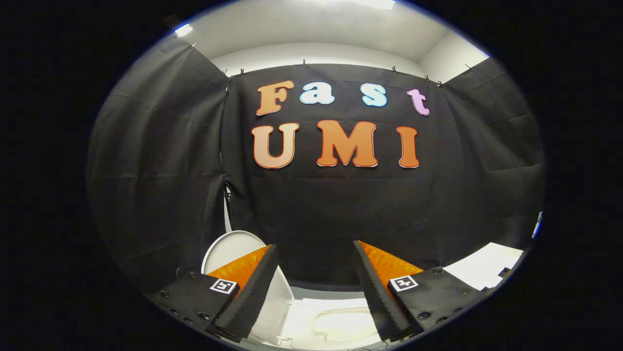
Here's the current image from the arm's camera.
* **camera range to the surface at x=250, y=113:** 1187 millimetres
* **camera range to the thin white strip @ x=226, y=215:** 1190 millimetres
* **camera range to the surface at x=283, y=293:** 497 millimetres
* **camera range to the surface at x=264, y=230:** 1224 millimetres
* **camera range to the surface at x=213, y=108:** 1043 millimetres
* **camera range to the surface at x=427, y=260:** 1017 millimetres
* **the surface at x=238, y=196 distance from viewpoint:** 1246 millimetres
